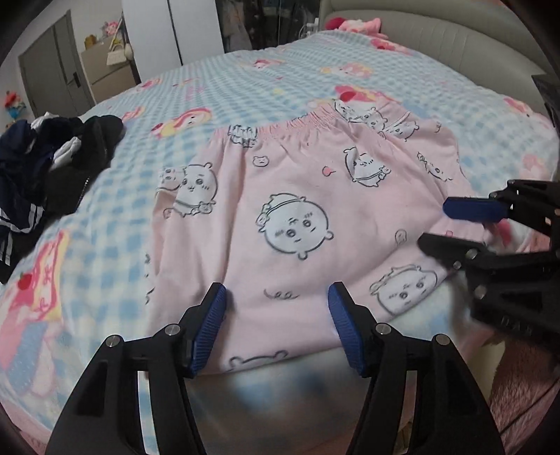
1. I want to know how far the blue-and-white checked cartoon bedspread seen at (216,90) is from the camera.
about 17.0 in
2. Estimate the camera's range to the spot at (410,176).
about 5.7 in
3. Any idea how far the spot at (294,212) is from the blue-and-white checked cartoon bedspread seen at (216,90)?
about 18.7 in
